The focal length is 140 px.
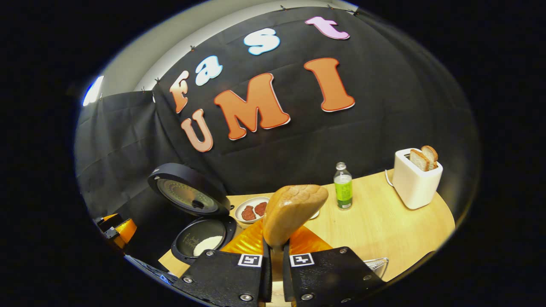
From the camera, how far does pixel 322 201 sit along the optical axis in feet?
0.260

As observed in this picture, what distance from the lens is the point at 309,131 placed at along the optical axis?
2.060 feet

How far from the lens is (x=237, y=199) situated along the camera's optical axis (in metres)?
0.815

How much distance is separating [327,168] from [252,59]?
77.7cm

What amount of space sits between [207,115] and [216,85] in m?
0.225

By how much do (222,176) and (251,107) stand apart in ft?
1.890

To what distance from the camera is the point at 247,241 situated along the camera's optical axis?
0.089 metres

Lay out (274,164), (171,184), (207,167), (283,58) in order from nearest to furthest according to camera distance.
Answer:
1. (171,184)
2. (283,58)
3. (274,164)
4. (207,167)

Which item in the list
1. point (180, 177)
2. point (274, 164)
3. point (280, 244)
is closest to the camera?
point (280, 244)

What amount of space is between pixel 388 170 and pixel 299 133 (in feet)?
1.754

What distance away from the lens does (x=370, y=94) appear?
0.462m

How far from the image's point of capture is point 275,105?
2.026 feet

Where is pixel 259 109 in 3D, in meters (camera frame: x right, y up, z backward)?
(-0.072, 0.265, -0.645)

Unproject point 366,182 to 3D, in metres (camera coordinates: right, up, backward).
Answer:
(0.445, -0.145, -0.537)

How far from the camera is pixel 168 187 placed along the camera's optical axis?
0.296 metres

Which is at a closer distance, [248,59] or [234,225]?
[234,225]

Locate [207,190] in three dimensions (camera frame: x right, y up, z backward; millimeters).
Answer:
(-155, -89, -278)

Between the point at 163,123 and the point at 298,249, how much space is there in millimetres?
1315

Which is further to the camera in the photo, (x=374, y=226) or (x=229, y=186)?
(x=229, y=186)

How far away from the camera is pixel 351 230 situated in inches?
12.91

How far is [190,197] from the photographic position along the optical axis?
0.329 metres

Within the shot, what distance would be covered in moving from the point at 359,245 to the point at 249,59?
99.8cm

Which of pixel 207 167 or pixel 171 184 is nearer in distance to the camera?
pixel 171 184
